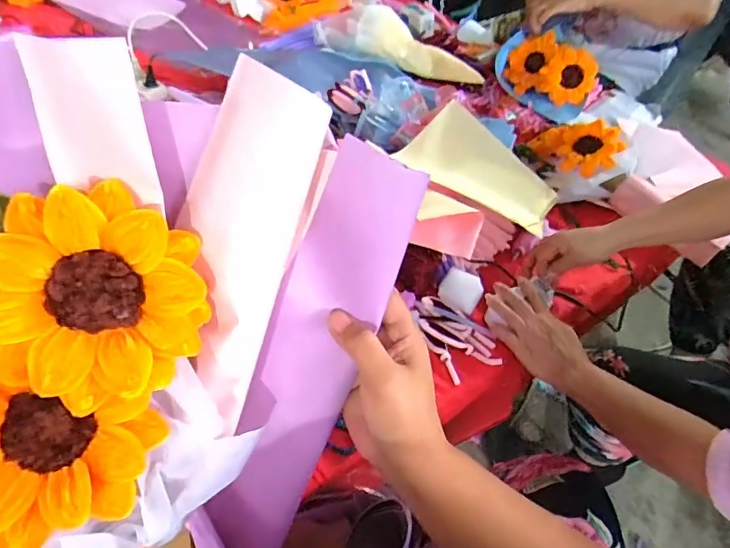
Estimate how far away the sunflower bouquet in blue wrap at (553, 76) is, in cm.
110.2
